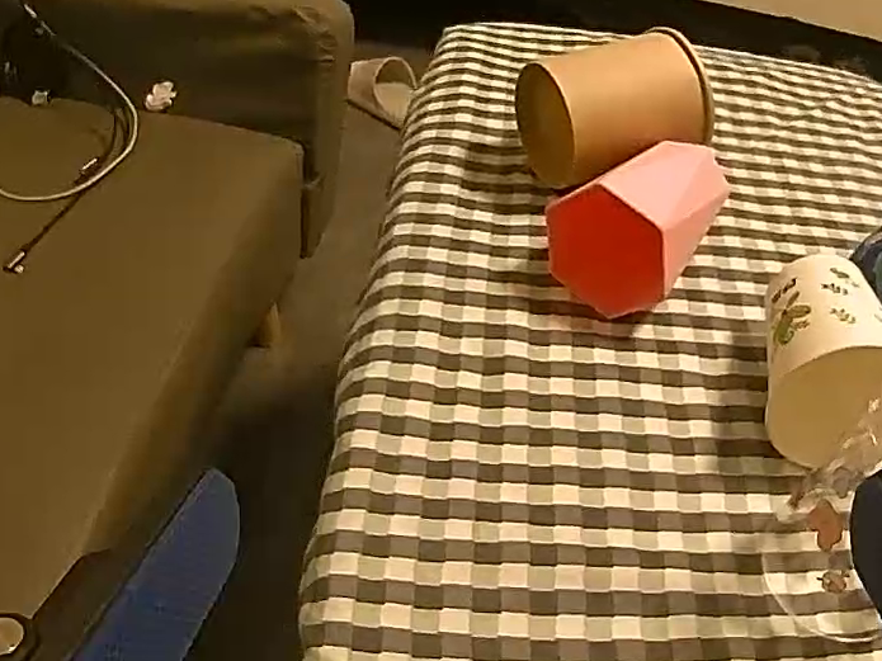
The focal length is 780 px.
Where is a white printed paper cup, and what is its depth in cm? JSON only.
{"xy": [826, 355], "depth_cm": 28.7}
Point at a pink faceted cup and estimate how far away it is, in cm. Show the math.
Location: (635, 231)
Endpoints: (610, 171), (672, 287)
Span in the image = √((672 − 610)² + (287 − 171)²) = 132 px
Physical span ≈ 5.9 cm
Distance from the camera = focal length × physical span / span in the image = 780 × 5.9 / 132 = 34.9 cm
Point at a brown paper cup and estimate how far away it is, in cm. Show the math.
Location: (617, 116)
Endpoints: (519, 134), (702, 75)
Span in the image = √((702 − 519)² + (134 − 75)²) = 192 px
Physical span ≈ 11.0 cm
Distance from the camera = focal length × physical span / span in the image = 780 × 11.0 / 192 = 44.7 cm
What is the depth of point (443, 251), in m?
0.39
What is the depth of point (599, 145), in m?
0.41
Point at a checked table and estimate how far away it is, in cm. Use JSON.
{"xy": [572, 591], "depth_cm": 26.3}
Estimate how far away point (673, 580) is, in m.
0.27
